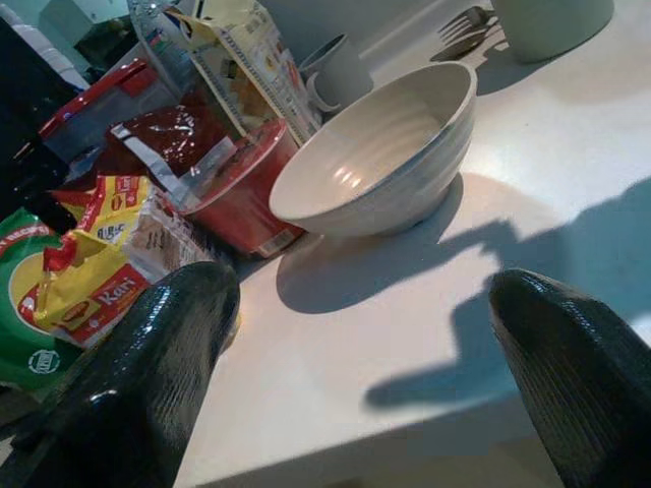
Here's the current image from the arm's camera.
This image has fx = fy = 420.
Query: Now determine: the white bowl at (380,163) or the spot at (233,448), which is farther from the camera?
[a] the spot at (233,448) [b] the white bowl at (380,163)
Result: b
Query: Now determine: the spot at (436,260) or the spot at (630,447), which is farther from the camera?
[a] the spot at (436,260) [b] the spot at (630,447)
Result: a
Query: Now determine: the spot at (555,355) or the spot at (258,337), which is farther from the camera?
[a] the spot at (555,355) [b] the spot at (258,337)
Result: b
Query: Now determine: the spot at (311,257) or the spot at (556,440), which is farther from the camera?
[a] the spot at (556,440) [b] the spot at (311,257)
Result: b
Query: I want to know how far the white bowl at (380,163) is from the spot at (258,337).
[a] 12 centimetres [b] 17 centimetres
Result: b
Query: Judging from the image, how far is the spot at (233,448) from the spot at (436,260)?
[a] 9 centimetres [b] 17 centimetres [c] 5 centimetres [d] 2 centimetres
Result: b
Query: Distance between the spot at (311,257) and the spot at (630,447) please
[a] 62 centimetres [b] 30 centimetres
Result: b
